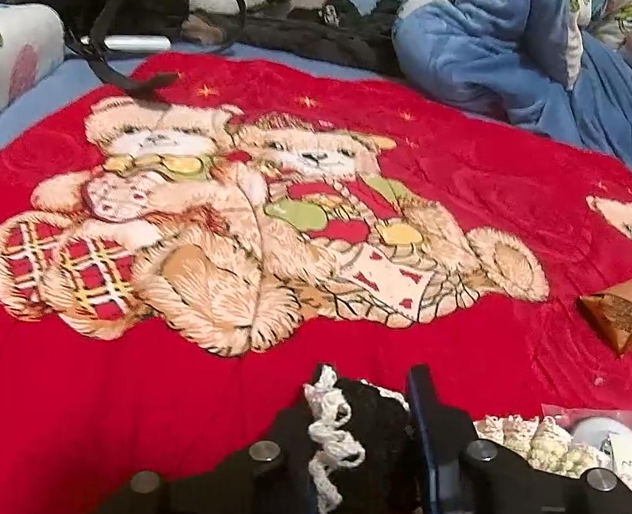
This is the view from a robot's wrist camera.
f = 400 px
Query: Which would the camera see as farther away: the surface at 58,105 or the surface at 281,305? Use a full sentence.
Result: Comparing how far the surface at 58,105 and the surface at 281,305 are from the camera, the farther is the surface at 58,105.
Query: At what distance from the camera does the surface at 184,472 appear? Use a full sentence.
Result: The depth at the surface at 184,472 is 10.1 cm.
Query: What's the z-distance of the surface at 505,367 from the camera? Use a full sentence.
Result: Along the camera's viewing axis, the surface at 505,367 is 16.6 cm out.
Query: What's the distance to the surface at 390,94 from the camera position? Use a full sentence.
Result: Seen from the camera, the surface at 390,94 lies at a depth of 51.2 cm.
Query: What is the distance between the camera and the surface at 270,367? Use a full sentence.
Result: The surface at 270,367 sits 14.1 cm from the camera.
